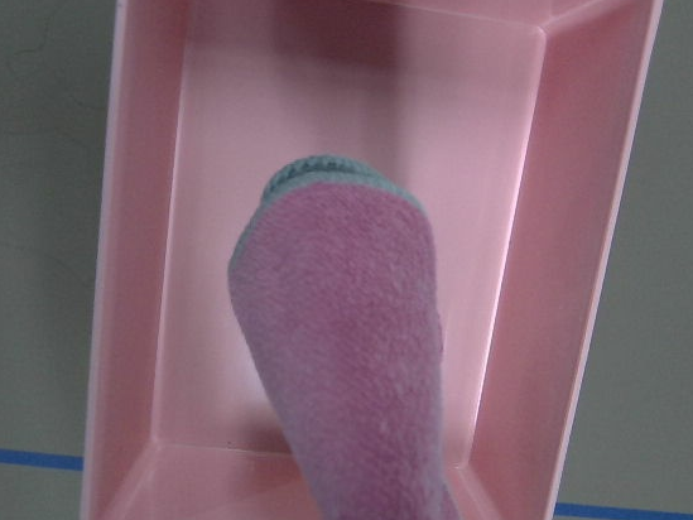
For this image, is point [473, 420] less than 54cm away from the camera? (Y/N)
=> Y
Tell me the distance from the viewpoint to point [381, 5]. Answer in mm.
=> approximately 353mm
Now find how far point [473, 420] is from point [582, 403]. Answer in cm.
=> approximately 8.0cm
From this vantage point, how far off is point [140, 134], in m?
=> approximately 0.291m
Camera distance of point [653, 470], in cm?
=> approximately 43.7cm
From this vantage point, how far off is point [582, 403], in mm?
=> approximately 421mm
